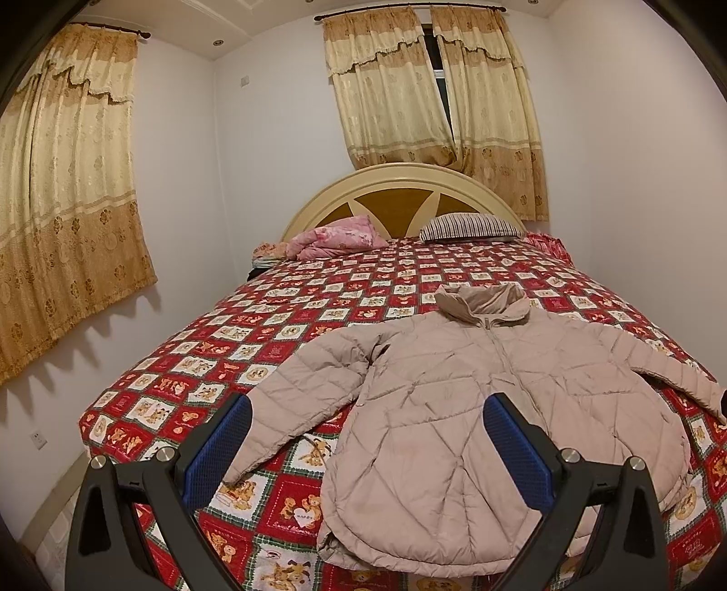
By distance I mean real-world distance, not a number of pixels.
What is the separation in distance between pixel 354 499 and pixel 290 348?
461 mm

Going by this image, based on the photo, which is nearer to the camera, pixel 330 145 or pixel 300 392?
pixel 300 392

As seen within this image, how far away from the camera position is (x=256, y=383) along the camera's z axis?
1.729 feet

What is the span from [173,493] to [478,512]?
0.265 metres

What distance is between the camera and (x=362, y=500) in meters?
0.232

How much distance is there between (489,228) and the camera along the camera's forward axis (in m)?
1.477

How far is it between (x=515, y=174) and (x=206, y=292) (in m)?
2.505

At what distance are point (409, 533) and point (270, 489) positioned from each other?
192mm

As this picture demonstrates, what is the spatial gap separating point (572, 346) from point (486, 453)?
283 mm

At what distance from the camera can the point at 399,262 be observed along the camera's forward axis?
1276 mm

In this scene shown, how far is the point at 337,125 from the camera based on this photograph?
68.93 inches

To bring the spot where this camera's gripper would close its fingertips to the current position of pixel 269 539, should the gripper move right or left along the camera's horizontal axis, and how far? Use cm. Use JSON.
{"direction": "left", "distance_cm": 10.9}

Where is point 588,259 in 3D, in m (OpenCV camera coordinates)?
(1.795, -0.440, 1.713)

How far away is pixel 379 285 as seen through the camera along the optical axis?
100.4 cm

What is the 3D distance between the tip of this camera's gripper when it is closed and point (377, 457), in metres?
0.195

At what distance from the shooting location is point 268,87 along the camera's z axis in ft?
5.440

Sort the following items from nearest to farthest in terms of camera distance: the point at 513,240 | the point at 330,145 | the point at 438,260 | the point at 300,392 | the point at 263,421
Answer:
the point at 263,421, the point at 300,392, the point at 438,260, the point at 513,240, the point at 330,145

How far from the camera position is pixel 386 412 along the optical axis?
34.6cm

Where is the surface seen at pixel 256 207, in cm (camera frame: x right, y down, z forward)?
(-92.5, -89.2, 209.6)

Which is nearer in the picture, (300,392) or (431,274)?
(300,392)

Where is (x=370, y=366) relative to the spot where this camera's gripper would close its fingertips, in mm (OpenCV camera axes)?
(8, 63, 381)

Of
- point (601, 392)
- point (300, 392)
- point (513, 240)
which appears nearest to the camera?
point (601, 392)

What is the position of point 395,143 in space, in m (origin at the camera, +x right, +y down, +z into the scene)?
(0.212, -1.225, 1.743)

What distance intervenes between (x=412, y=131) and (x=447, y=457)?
2041 millimetres

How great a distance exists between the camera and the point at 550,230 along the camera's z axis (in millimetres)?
1723

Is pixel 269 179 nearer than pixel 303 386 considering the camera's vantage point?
No

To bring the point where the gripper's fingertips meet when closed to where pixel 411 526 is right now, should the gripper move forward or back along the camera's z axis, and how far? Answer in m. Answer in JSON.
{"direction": "forward", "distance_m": 0.070}
